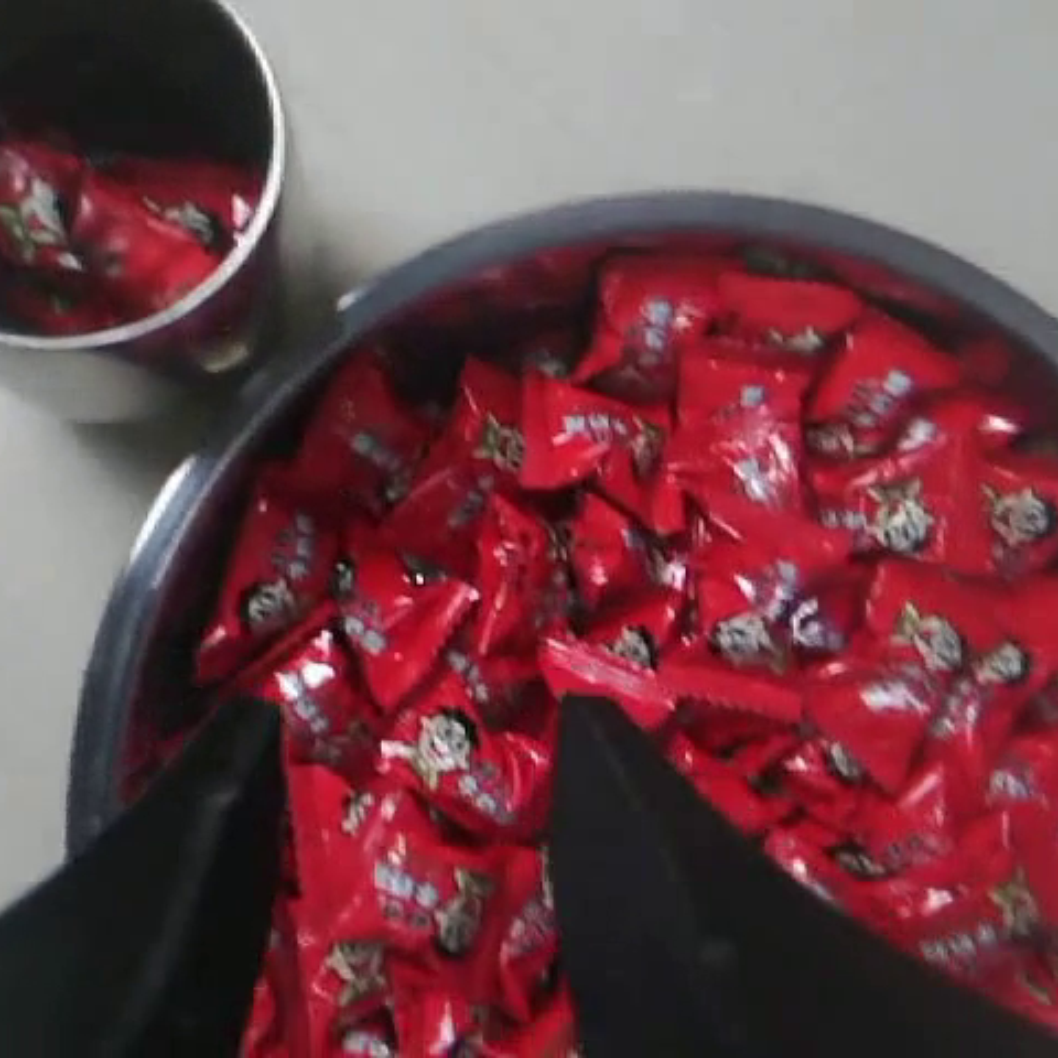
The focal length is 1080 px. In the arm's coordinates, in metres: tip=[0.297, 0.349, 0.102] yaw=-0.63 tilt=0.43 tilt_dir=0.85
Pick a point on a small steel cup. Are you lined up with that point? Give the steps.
Small steel cup: pixel (162, 78)
Spot straight below the gripper: (395, 678)
Offset right in the image ≈ -0.044 m
Offset up in the image ≈ 0.109 m
Image right, in the arm's axes = (cos(yaw), sin(yaw)) = (cos(-0.63), sin(-0.63)) = (0.808, -0.589)
Image up, in the arm's axes = (-sin(yaw), cos(yaw)) = (0.589, 0.808)
Move = offset right × image right + offset up × image up = -0.044 × (0.808, -0.589) + 0.109 × (0.589, 0.808) = (0.029, 0.114) m
Target = tip + move = (0.297, 0.349) + (0.029, 0.114) = (0.326, 0.463) m
Distance to move = √(0.029² + 0.114²) = 0.118 m
Lined up (within 0.02 m)? 0.118 ≥ 0.02, so no
